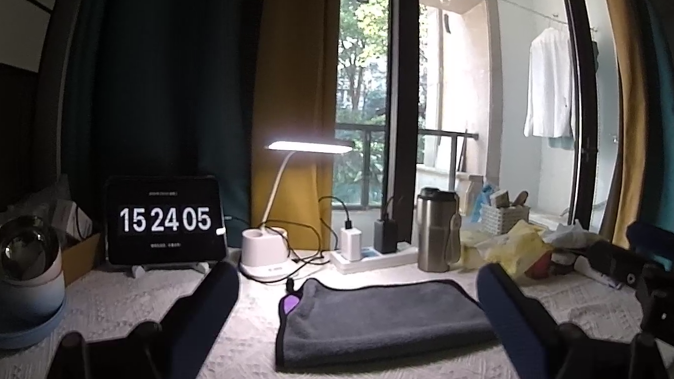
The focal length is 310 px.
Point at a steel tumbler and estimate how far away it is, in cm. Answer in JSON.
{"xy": [436, 230], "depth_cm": 57.8}
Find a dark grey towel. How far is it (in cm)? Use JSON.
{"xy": [383, 321], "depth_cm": 39.2}
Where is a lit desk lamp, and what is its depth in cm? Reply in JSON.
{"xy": [267, 259], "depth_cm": 56.3}
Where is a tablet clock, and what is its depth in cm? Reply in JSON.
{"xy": [165, 221], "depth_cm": 51.0}
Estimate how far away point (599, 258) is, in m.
0.134
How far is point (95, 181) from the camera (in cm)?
51.0
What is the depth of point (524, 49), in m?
2.241
